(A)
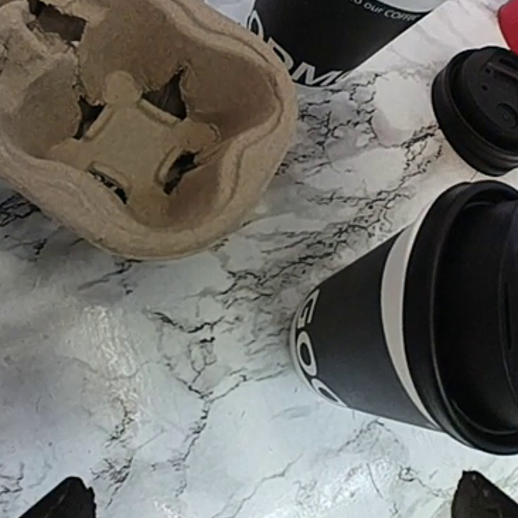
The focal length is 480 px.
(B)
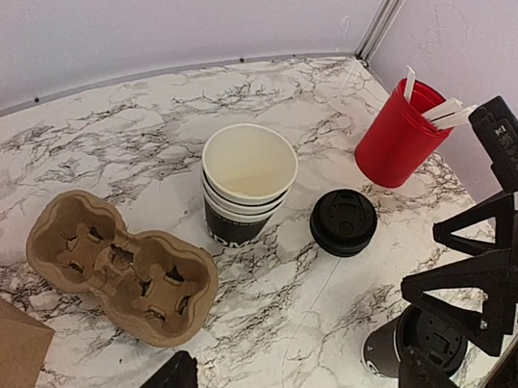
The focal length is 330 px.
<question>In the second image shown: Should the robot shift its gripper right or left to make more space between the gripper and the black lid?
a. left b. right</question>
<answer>a. left</answer>
